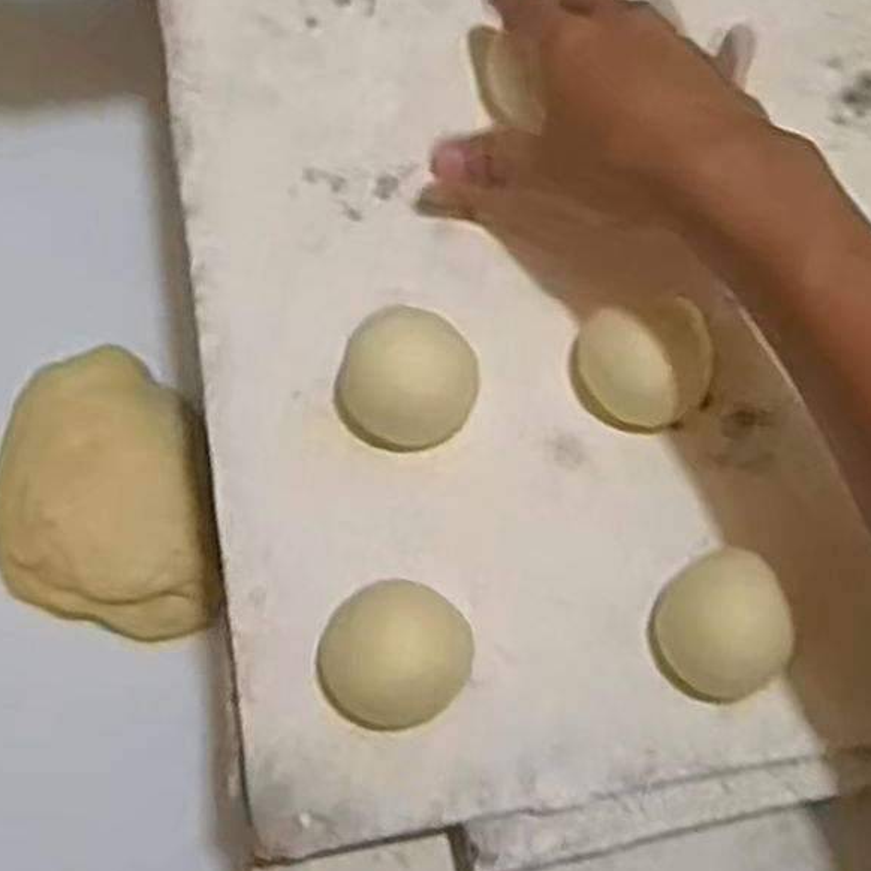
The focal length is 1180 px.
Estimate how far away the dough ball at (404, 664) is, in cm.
39.9
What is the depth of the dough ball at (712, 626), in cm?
40.5
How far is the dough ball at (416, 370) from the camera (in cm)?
42.1
